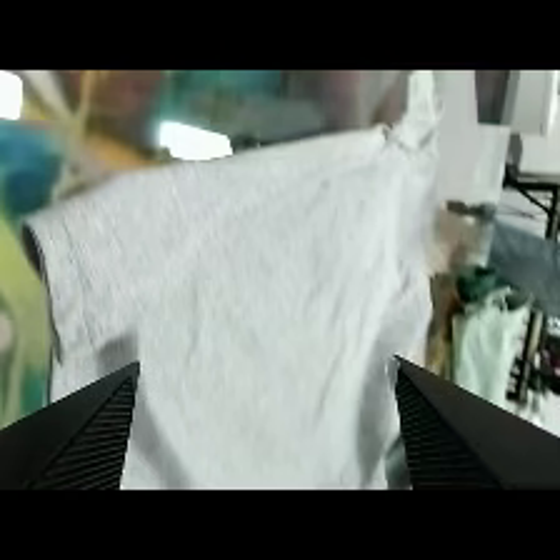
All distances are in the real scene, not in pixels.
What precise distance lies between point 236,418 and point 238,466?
0.04 m

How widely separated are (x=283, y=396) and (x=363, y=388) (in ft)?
0.63

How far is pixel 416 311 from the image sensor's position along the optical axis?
31.15 inches

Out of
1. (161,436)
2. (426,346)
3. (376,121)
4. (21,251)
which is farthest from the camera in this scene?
(426,346)

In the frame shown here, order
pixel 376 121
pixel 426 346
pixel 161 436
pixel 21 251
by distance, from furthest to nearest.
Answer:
pixel 426 346 → pixel 376 121 → pixel 161 436 → pixel 21 251

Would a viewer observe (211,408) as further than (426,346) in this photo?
No

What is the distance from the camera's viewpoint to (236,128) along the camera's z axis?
385 mm

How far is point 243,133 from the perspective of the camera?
1.290ft

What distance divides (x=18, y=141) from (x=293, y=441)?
1.243ft

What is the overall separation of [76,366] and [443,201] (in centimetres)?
64.3

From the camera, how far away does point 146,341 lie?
13.58 inches

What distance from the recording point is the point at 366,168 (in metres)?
0.57

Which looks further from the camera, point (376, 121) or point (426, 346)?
point (426, 346)

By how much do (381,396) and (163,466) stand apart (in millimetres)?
411

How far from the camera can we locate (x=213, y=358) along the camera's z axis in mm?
406

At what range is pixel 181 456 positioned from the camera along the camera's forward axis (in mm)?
396

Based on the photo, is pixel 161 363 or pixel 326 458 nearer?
pixel 161 363

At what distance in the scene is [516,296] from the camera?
0.98 metres

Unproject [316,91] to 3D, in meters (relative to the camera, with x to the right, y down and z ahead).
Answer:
(0.043, -0.155, 0.468)

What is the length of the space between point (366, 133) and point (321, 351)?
206mm

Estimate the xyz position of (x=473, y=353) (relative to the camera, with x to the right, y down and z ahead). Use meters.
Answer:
(0.334, 0.101, 0.942)

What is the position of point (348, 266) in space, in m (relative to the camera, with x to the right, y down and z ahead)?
(0.084, -0.022, 0.575)

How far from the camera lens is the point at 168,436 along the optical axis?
380 millimetres
